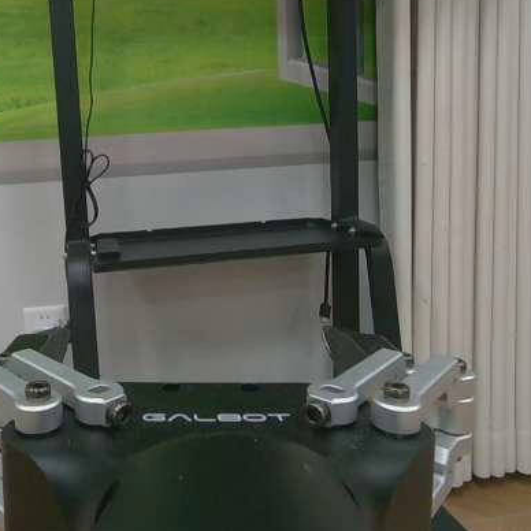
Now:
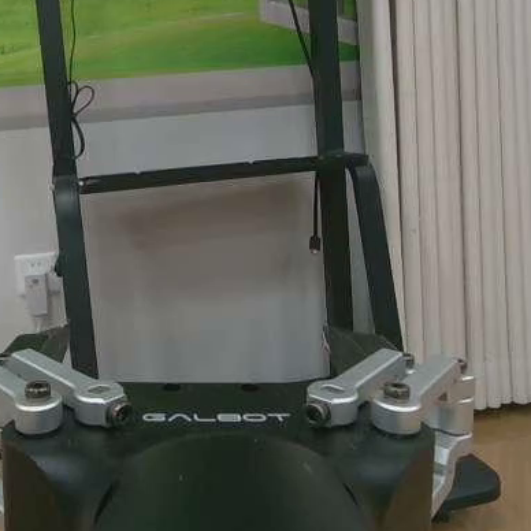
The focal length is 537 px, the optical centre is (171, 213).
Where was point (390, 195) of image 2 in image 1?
[403, 263]
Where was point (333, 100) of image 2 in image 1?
[349, 161]
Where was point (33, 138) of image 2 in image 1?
[46, 193]
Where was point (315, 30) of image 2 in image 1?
[334, 91]
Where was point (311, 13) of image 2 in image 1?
[330, 72]
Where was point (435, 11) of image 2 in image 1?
[457, 81]
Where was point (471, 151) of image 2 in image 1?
[487, 221]
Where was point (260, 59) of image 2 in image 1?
[277, 117]
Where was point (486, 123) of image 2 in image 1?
[503, 194]
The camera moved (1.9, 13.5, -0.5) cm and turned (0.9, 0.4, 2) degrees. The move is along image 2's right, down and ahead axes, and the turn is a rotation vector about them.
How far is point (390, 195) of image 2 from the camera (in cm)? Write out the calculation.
In image 1: (403, 263)
Lens distortion: small
Without the rotation = (403, 263) rotated by (-0.9, -0.4, -2) degrees = (401, 263)
Shift in y = 263 − 195 = 68 px
Pixels from centre = 263 − 213 = 50 px
Depth = (focal length × move down − pixels from centre × move ahead) / shift = (537 × 13.5 − 50 × (-0.5)) / 68 = (7249.5 − (-25)) / 68 = 7274.5 / 68 = 107.0 cm
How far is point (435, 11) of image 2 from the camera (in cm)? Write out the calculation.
In image 1: (457, 81)
Lens distortion: small
Without the rotation = (457, 81) rotated by (-0.9, -0.4, -2) degrees = (447, 81)
Shift in y = 81 − 11 = 70 px
Pixels from centre = 81 − 213 = -132 px
Depth = (focal length × move down − pixels from centre × move ahead) / shift = (537 × 13.5 − (-132) × (-0.5)) / 70 = (7249.5 − 66) / 70 = 7183.5 / 70 = 102.6 cm
